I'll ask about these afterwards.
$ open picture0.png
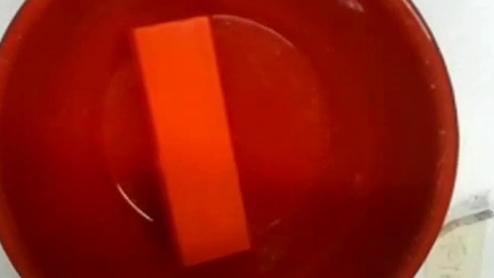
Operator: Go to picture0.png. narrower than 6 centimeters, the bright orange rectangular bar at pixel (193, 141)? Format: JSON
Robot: {"value": true}
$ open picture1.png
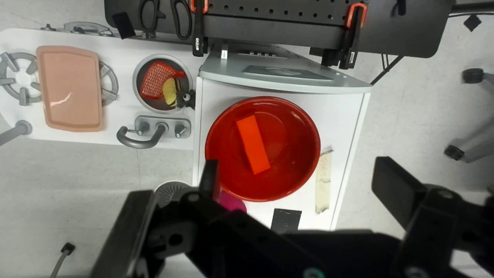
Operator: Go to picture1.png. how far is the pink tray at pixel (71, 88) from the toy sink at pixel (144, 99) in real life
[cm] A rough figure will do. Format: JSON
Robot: {"value_cm": 18}
